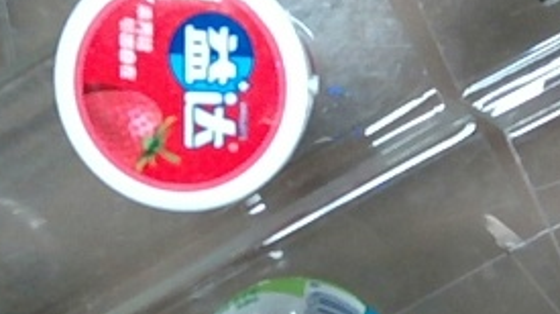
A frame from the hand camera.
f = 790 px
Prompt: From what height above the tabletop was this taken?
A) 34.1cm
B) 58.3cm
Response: A

